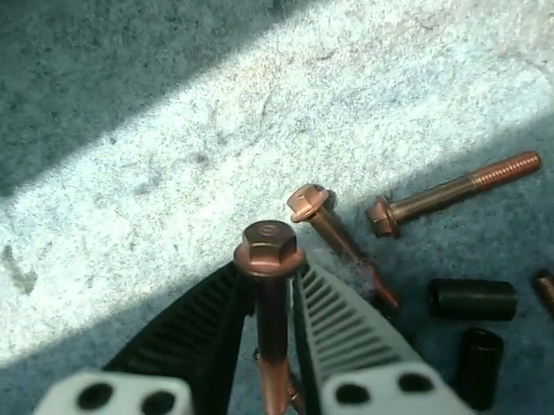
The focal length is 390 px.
distance from camera to the spot at pixel (93, 149) (cm) = 18.9
lens-to-spot at pixel (283, 279) distance (cm) = 11.2
more distant of the spot at pixel (201, 383) / the spot at pixel (486, 58) = spot at pixel (486, 58)
the spot at pixel (106, 282) minus the spot at pixel (227, 54) depth (cm) = 3.0
camera-to-spot at pixel (460, 294) distance (cm) = 17.4
distance from the spot at pixel (283, 279) to the spot at pixel (227, 54) (cm) = 11.0
